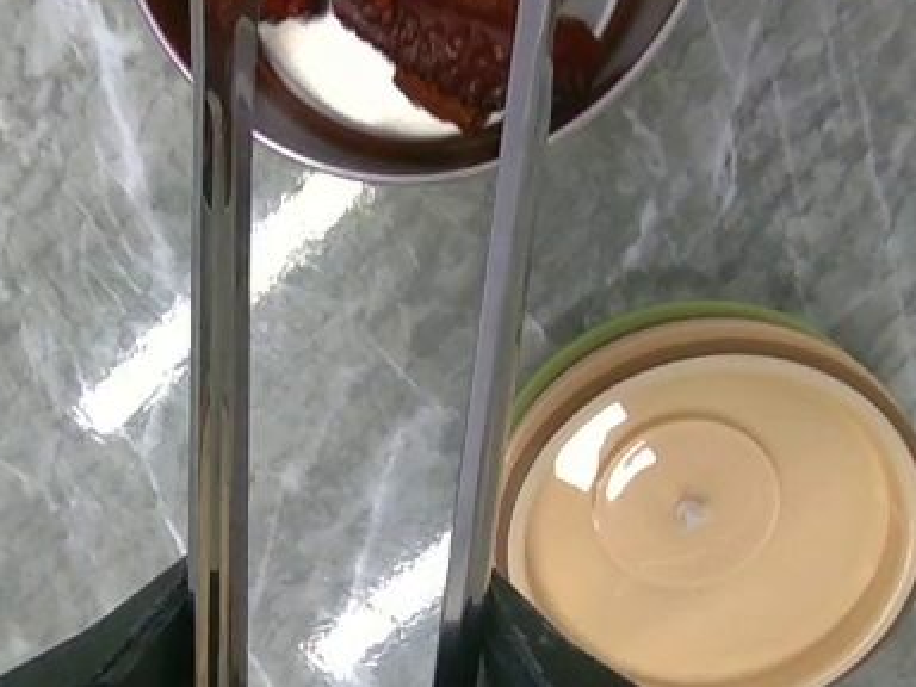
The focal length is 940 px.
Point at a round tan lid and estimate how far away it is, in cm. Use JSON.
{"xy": [719, 516], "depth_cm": 24.0}
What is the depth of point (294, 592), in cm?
29.0
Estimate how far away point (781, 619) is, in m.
0.252
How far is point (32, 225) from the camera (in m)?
0.260
